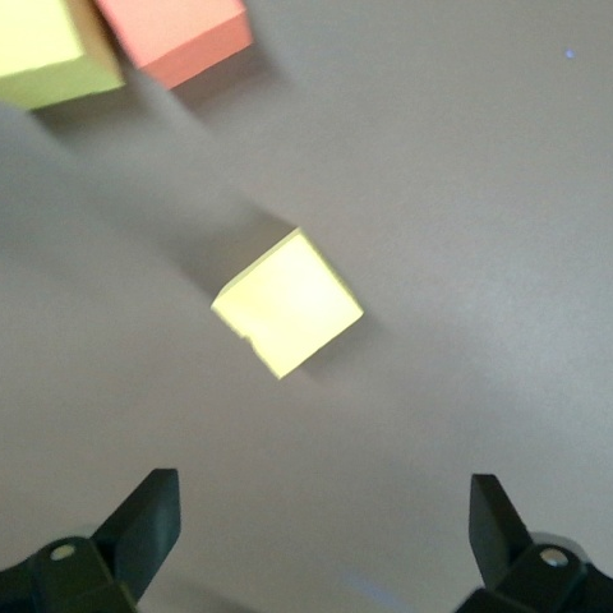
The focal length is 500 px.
Operator: After a left-right flip of the image, is the yellow block at (285, 303) to the right or left of the orange block at (171, 38)?
Robot: Left.
Operator: Between the yellow block at (285, 303) and the orange block at (171, 38), which would max() with key set to pixel x return, the yellow block at (285, 303) or the orange block at (171, 38)?
Robot: The yellow block.
